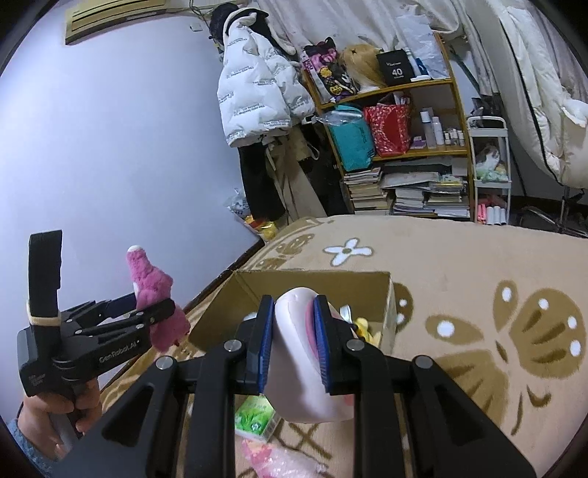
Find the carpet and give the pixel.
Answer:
(459, 257)

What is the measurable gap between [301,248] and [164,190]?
0.929 meters

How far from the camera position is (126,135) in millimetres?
862

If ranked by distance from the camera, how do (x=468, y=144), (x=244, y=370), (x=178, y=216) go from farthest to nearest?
(x=178, y=216)
(x=468, y=144)
(x=244, y=370)

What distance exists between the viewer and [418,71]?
661 mm

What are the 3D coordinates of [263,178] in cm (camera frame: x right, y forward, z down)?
(-15.7, 115.2, -34.6)

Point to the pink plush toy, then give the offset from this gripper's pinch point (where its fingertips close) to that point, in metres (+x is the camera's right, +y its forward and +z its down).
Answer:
[154, 298], offset (-0.141, 0.065, 0.018)

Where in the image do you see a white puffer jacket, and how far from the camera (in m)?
[254, 88], 0.793 m

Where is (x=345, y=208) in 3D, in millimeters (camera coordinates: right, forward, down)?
(304, 1299, -208)

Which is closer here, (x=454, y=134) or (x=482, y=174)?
(x=482, y=174)

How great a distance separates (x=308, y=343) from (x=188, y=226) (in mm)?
1266

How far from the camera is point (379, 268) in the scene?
0.406 m

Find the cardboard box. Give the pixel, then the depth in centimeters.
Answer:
[390,305], 21.2 centimeters

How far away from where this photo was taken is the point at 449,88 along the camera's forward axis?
2.402 ft

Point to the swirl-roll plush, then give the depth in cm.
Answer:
(298, 331), 9.4 cm

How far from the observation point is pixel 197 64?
1.043 metres

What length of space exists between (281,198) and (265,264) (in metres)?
0.729

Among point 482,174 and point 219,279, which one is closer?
point 482,174

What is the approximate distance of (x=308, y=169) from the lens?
4.043 feet

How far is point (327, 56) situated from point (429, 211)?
0.922 m

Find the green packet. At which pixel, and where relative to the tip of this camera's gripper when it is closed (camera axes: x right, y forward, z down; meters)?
[255,412], offset (-0.048, 0.094, 0.173)

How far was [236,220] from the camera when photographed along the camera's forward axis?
55.48 inches

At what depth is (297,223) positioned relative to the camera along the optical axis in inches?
29.52
